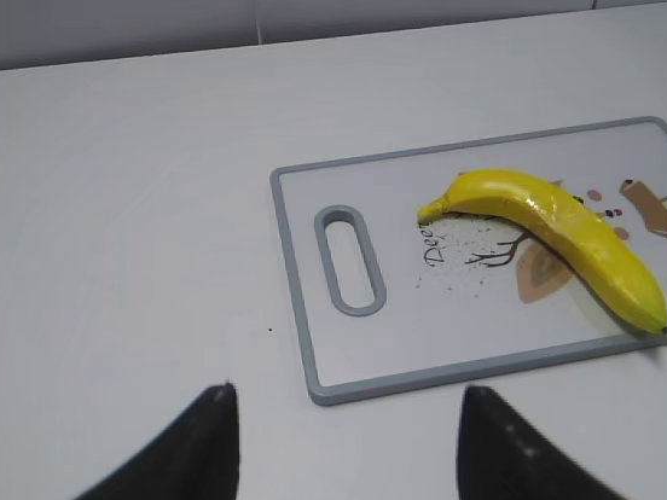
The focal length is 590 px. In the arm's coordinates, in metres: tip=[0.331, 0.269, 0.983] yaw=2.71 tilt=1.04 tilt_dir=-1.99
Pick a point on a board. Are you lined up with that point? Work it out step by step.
Board: pixel (470, 301)
Where the gripper would land if lowered straight down: below the picture
Offset right in the picture ≈ 0.088 m
Offset up in the picture ≈ 0.198 m
Picture right, in the arm's axes = (cos(yaw), sin(yaw)) = (cos(2.71), sin(2.71)) = (-0.908, 0.418)
Picture up, in the arm's axes = (-sin(yaw), cos(yaw)) = (-0.418, -0.908)
Move = offset right × picture right + offset up × picture up = 0.088 × (-0.908, 0.418) + 0.198 × (-0.418, -0.908) = (-0.163, -0.143) m
Goal = tip + move = (0.331, 0.269) + (-0.163, -0.143) = (0.168, 0.126) m
Length of the move = √((-0.163)² + (-0.143)²) = 0.217 m
Lined up (within 0.02 m)? 0.217 ≥ 0.02, so no
